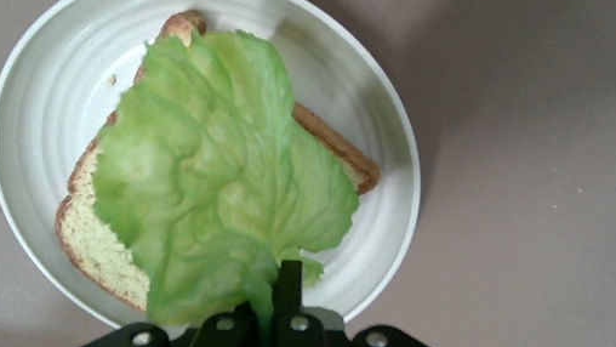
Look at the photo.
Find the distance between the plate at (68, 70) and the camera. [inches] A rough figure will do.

8 in, roughly.

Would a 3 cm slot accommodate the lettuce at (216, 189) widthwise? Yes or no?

No

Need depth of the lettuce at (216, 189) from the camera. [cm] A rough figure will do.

The lettuce at (216, 189) sits about 13 cm away.

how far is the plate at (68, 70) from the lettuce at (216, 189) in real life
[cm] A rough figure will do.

Somewhere around 12 cm.

